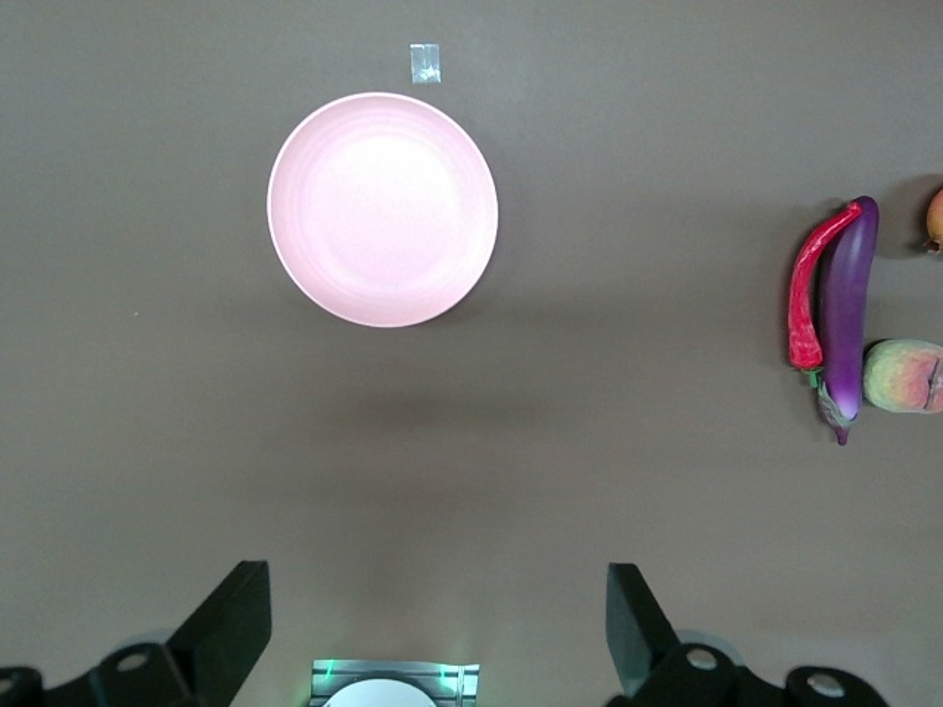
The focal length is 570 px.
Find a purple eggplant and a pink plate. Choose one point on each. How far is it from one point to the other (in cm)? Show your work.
Purple eggplant: at (849, 254), depth ≈ 51.8 cm
Pink plate: at (385, 199), depth ≈ 51.1 cm
Offset in the image plane ≈ 42.6 cm
Depth offset = 51.8 − 51.1 = 0.7 cm
Total distance = √(offset in the image plane² + depth offset²) = √(42.6² + 0.7²) = 42.6 cm
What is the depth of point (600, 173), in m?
0.517
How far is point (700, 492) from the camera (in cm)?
61.9
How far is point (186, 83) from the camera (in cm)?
48.1
